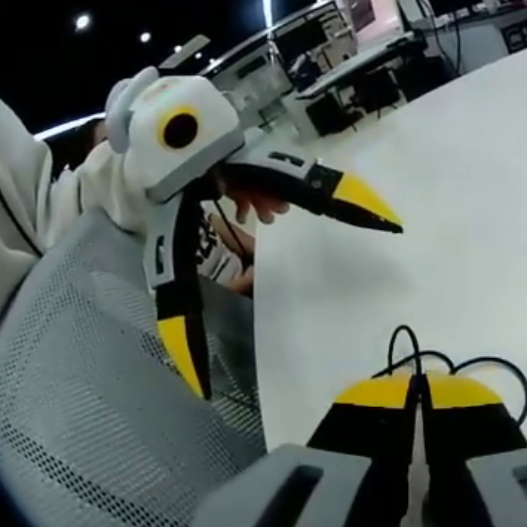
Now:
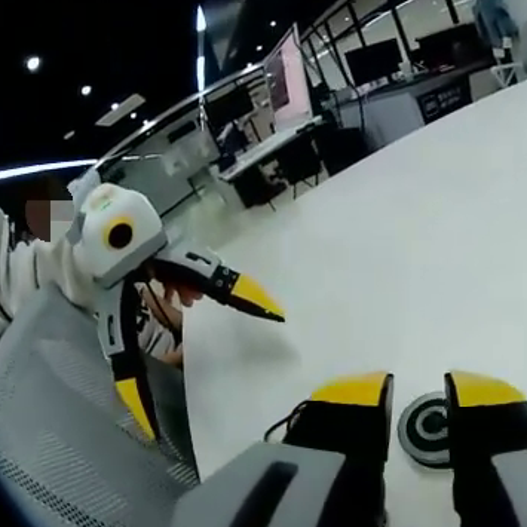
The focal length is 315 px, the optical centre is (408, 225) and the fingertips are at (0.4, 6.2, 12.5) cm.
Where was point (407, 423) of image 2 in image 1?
out of view
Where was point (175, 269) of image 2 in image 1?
[255, 173]
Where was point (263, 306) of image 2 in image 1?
[375, 212]
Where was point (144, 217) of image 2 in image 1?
[214, 108]
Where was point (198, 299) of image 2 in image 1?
[282, 212]
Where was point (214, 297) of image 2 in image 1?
[306, 206]
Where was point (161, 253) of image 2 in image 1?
[235, 155]
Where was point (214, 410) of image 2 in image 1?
[291, 348]
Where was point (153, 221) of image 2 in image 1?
[226, 114]
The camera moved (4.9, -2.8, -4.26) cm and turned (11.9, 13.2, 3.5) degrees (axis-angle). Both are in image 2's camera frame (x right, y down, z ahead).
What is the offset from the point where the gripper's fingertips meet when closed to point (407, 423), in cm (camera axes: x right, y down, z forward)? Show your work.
Match in image 1: out of view, so can't triangulate
Depth by eye ≈ 14.0 cm
Right of the camera ≈ -0.1 cm
Down from the camera ≈ 10.3 cm
Offset = (right, down, depth) - fingertips = (-0.1, 10.3, 14.0) - (0.4, 6.2, 12.5) = (-0.5, 4.1, 1.5) cm
Would the fingertips close on that exact spot? no
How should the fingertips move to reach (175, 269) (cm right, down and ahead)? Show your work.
Match in image 1: (255, 173)
Lens distortion: too large to triangulate
Depth by eye ≈ 20.9 cm
Right of the camera ≈ -19.5 cm
Down from the camera ≈ 3.7 cm
Offset = (right, down, depth) - fingertips = (-19.5, 3.7, 20.9) - (0.4, 6.2, 12.5) = (-19.9, -2.5, 8.4) cm
Would the fingertips close on that exact spot? no
